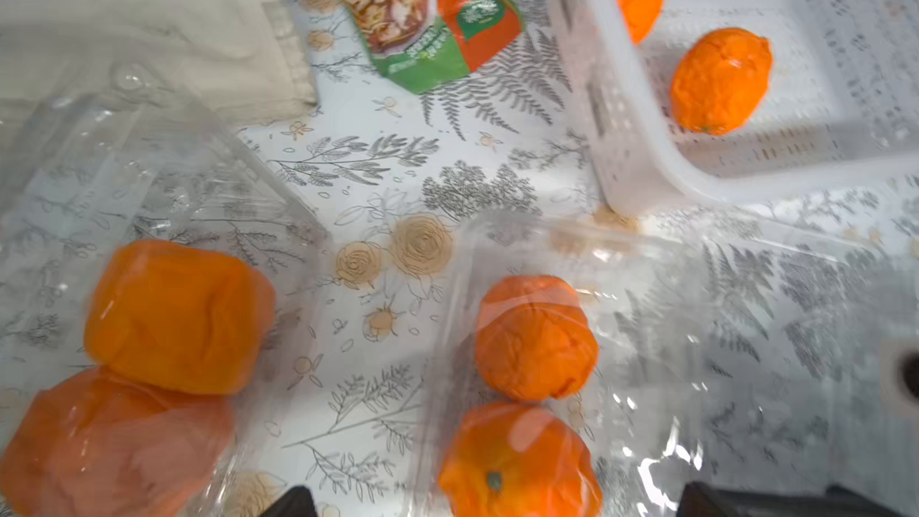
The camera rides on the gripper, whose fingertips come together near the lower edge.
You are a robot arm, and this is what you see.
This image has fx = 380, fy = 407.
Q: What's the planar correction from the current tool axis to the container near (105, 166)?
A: Aligning the claw with the container near (105, 166) in the end effector's frame takes 23.1 cm left and 4.7 cm up.
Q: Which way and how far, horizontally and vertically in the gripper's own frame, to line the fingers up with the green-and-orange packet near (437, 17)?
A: Move the gripper 4.2 cm left and 13.0 cm up.
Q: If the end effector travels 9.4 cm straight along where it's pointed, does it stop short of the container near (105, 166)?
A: yes
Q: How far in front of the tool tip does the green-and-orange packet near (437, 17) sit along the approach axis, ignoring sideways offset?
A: That'd be 28.0 cm.
